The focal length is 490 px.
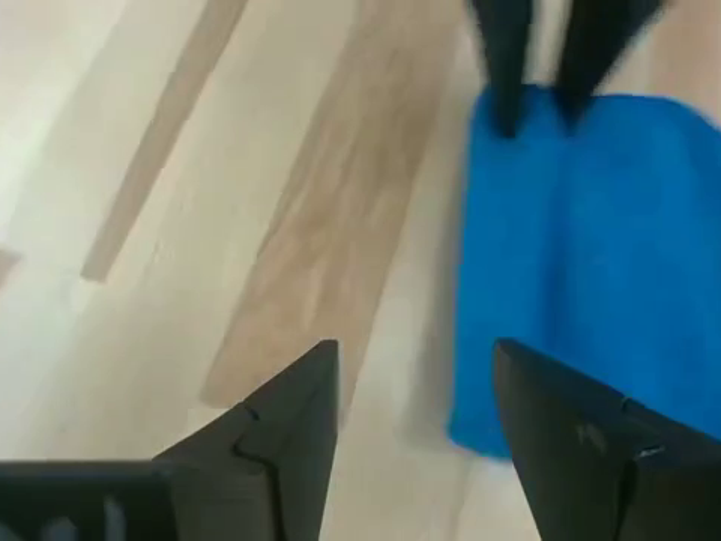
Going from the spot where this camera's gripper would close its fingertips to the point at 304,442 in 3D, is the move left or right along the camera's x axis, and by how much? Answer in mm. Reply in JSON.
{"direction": "left", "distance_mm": 20}

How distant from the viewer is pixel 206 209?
0.574 ft

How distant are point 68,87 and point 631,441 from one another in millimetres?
209

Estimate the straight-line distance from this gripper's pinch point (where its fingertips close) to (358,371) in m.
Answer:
0.06

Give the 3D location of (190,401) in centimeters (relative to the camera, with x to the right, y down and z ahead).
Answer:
(-5.4, 4.2, 15.4)

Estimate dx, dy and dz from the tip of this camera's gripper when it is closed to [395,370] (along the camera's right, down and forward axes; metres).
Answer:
(0.000, 0.015, 0.057)

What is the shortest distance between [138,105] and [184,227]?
0.175 feet

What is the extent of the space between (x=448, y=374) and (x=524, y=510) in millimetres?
49

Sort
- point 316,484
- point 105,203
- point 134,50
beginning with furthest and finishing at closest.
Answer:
point 134,50 → point 105,203 → point 316,484

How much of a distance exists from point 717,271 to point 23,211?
0.25m

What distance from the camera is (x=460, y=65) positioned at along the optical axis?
0.689 feet

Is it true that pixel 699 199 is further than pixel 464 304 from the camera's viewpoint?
Yes

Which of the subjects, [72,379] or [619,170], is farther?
[619,170]

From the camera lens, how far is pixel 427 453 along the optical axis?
6.25 inches

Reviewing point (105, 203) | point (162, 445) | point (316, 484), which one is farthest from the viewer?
point (105, 203)

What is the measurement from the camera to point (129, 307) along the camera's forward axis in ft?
0.53

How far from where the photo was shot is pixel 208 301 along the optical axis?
165mm

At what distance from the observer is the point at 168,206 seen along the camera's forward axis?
0.570ft

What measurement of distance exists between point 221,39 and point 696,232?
0.662 ft

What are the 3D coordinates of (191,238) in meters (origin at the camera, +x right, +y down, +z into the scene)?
(-0.059, -0.011, 0.171)

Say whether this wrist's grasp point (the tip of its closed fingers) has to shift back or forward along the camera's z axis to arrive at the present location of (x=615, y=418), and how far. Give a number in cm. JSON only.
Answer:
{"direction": "back", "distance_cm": 4.2}

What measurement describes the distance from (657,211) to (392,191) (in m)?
0.10

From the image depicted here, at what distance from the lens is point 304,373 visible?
86 mm

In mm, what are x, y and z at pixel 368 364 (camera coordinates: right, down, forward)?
(3, 32, 165)

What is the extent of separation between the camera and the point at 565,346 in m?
0.17

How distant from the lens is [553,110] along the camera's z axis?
19.0cm

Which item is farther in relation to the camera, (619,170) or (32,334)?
(619,170)
